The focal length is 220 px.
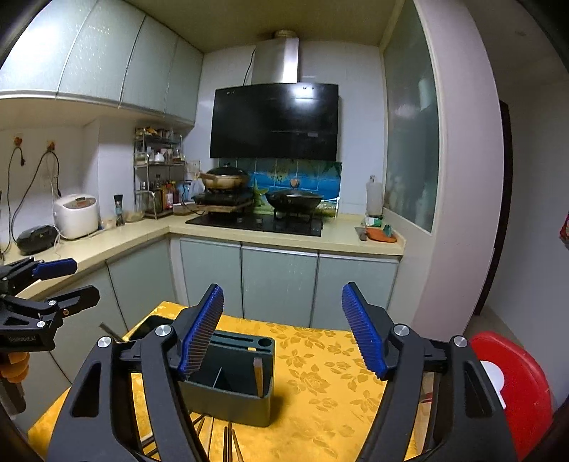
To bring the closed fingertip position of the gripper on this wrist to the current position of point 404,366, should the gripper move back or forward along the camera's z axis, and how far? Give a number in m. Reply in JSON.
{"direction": "back", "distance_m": 0.075}

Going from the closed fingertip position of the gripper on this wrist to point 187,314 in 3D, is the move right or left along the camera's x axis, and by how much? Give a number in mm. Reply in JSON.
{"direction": "left", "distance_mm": 43}

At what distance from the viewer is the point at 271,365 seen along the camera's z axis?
0.846ft

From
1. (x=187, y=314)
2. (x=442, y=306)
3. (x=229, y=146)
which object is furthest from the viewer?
(x=229, y=146)

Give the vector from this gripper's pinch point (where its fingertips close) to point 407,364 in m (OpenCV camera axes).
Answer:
(0.041, 0.008, -0.074)

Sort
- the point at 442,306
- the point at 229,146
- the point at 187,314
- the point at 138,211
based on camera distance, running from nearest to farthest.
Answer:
the point at 187,314
the point at 442,306
the point at 138,211
the point at 229,146

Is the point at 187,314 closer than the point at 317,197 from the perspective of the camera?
Yes

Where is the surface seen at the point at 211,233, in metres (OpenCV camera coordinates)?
(-0.351, 0.001, 1.045)

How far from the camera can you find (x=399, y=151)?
3.323 ft

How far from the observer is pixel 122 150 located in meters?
1.03

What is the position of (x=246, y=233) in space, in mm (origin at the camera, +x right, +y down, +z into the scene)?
(-167, 2, 1017)

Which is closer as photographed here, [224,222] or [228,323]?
[228,323]

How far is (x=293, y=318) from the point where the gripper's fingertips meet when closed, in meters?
1.03

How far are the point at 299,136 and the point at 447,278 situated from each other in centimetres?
110.4

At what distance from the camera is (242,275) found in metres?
1.07

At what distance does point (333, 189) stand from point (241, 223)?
658 millimetres

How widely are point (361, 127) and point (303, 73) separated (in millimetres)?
567

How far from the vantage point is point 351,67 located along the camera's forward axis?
1.17m

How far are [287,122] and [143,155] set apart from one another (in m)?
0.94

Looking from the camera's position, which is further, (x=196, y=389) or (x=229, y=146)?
(x=229, y=146)

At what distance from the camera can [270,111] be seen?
1236mm

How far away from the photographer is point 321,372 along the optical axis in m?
0.39

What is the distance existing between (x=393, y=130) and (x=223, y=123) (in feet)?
3.58

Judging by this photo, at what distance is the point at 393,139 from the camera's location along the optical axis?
3.689ft

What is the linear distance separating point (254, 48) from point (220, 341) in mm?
1846

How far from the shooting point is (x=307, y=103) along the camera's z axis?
118.3 centimetres

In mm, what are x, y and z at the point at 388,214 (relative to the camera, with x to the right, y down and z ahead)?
(623, -110, 1182)
